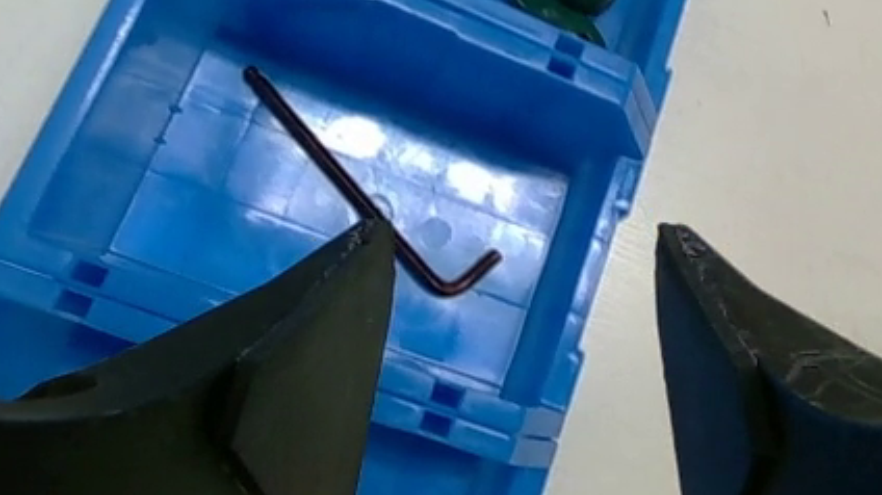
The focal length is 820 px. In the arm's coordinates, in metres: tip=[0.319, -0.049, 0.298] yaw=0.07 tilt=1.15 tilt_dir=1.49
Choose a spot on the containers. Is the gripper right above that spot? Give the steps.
Containers: at (633, 105)
Where the gripper would land: (363, 308)
Gap right in the image ~ 0.102 m
Gap up in the image ~ 0.087 m
Image right, in the arm's axes = (cos(yaw), sin(yaw)) = (cos(0.07), sin(0.07)) = (0.998, 0.070)
Image up, in the arm's axes = (-sin(yaw), cos(yaw)) = (-0.070, 0.998)
Move = gap right * image right + gap up * image up = 0.102 * (0.998, 0.070) + 0.087 * (-0.070, 0.998) = (0.096, 0.094) m
Goal = tip + move = (0.319, -0.049) + (0.096, 0.094) = (0.415, 0.045) m
Distance to move = sqrt(0.096**2 + 0.094**2) = 0.134 m
Lined up (within 0.02 m)? 0.134 >= 0.02, so no
